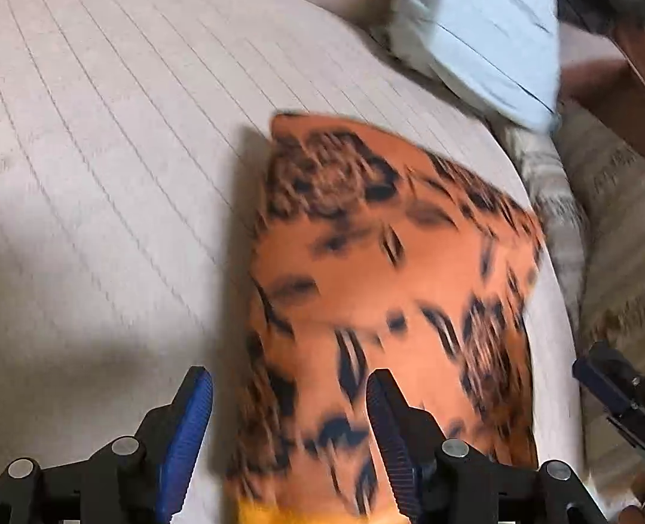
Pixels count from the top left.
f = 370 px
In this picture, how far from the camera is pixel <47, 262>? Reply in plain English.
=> Approximately 158 millimeters.
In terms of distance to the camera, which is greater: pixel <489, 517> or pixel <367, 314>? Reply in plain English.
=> Farther: pixel <367, 314>
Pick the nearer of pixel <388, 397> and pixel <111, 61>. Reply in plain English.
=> Pretty sure it's pixel <388, 397>.
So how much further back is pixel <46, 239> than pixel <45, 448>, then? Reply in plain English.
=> Approximately 37 millimeters.
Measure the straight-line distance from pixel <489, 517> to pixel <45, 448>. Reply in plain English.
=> The distance is about 186 millimeters.
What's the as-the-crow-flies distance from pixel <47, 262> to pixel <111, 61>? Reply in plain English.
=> Roughly 180 millimeters in a straight line.
